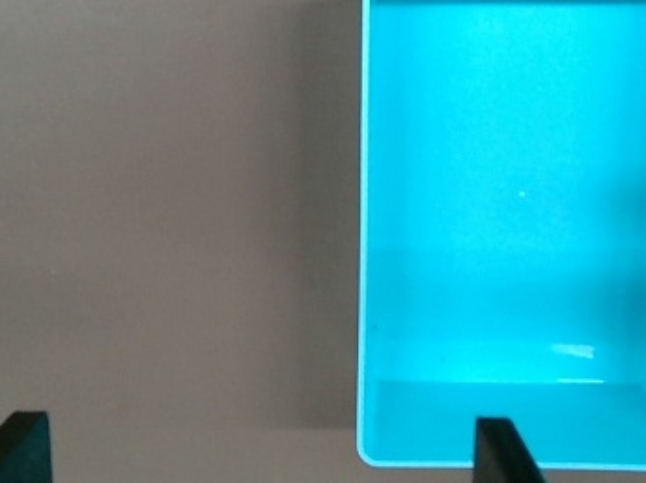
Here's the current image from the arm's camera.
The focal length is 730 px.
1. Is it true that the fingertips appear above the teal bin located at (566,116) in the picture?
no
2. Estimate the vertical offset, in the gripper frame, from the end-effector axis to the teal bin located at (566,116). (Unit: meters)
up by 0.056
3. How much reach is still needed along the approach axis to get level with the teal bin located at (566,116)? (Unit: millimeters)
329
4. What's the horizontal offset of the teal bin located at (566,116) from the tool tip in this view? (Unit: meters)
right by 0.182
